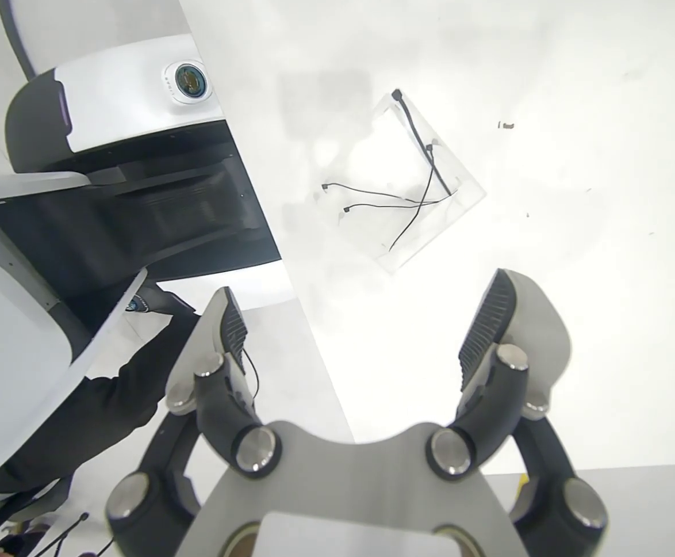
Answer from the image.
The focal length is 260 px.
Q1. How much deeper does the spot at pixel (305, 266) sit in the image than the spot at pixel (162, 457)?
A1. 0.184 metres

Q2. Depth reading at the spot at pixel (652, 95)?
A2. 0.157 metres

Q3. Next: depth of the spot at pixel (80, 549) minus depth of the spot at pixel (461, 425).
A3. 2.960 metres

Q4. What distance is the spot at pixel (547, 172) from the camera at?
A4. 0.191 metres

